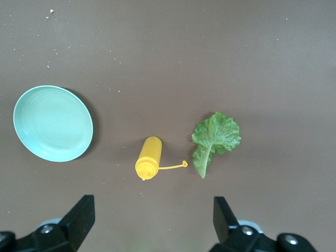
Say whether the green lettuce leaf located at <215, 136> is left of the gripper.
No
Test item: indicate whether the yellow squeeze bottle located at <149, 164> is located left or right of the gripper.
Left
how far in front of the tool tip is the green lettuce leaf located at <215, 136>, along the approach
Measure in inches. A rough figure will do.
14 in
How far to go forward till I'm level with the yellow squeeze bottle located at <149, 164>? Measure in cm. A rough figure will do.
23 cm
